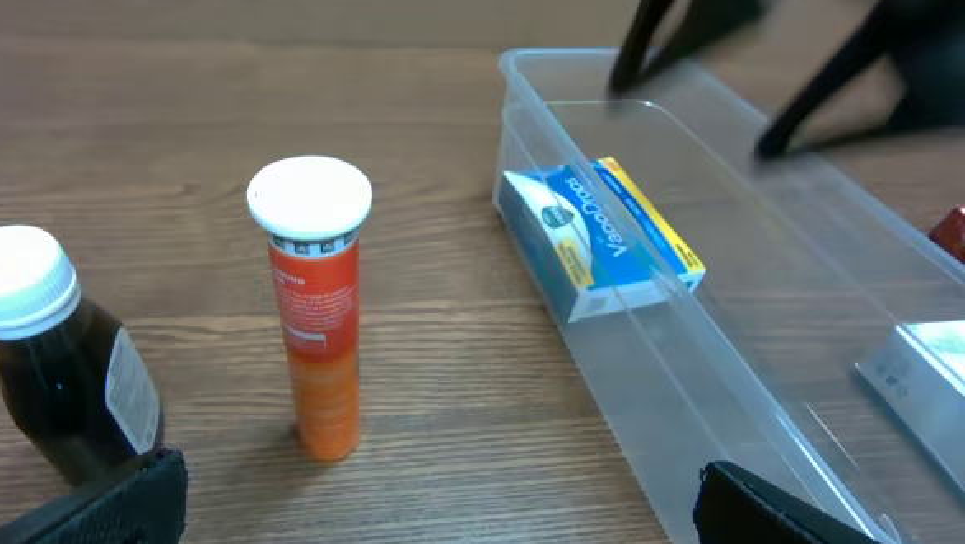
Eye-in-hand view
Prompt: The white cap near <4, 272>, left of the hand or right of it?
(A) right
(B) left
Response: B

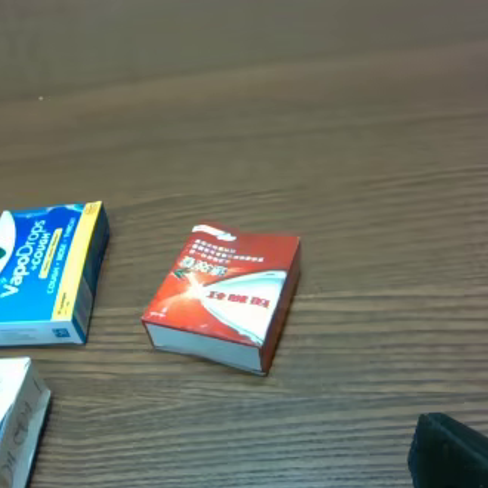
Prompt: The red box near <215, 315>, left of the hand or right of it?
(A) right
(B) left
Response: A

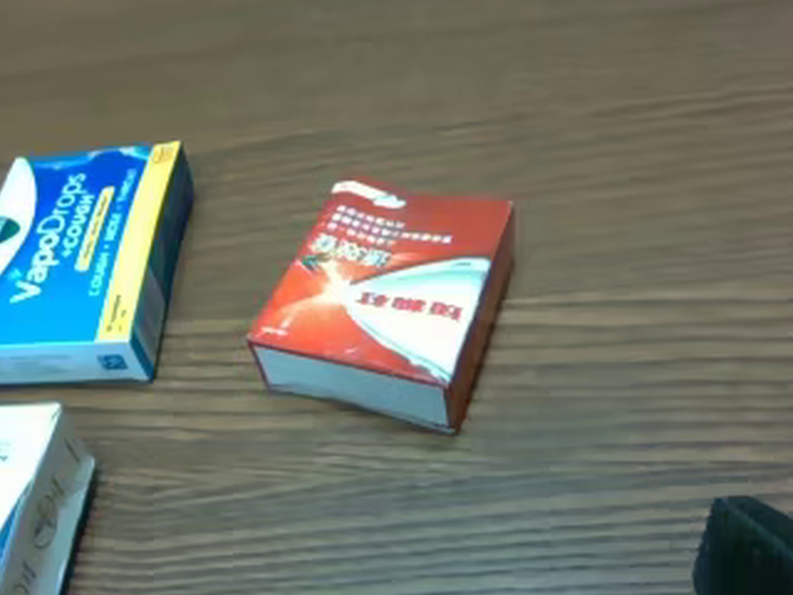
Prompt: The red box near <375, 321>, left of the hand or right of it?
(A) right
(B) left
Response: A

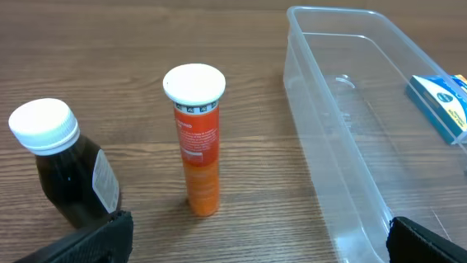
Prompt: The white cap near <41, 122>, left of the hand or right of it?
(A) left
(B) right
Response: A

